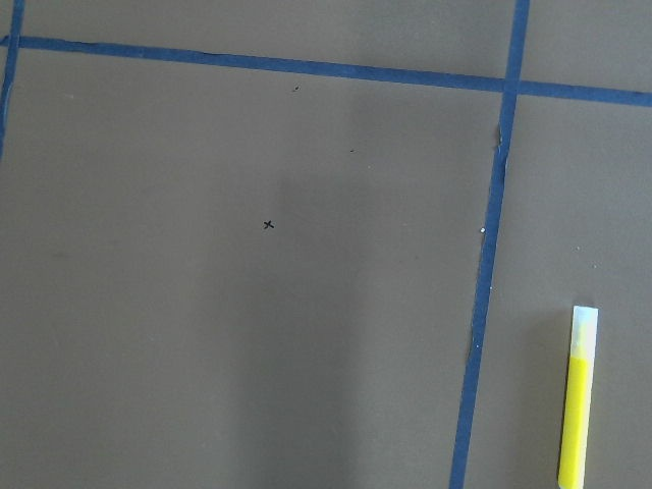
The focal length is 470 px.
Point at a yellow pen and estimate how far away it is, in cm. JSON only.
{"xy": [585, 316], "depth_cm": 33.8}
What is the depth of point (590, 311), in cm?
33.8
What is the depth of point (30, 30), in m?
0.389
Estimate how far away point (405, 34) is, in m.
0.356
